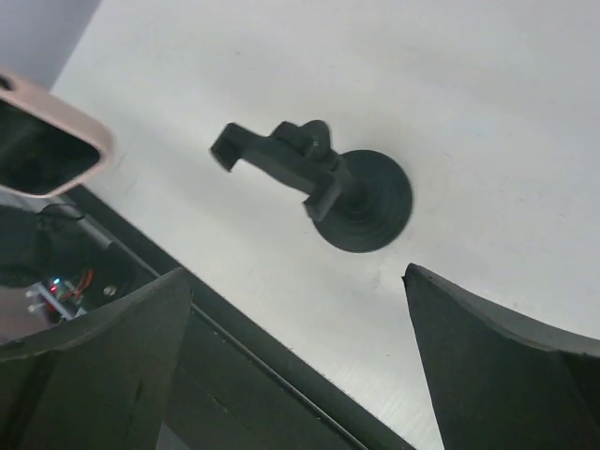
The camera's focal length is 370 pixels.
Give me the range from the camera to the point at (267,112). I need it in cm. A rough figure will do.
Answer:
45
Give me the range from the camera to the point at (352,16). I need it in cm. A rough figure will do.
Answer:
43
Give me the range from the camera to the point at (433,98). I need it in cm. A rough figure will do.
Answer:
39
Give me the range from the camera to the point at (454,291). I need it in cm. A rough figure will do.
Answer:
11
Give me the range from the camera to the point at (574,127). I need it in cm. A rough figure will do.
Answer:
34
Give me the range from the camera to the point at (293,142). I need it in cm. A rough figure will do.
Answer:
20
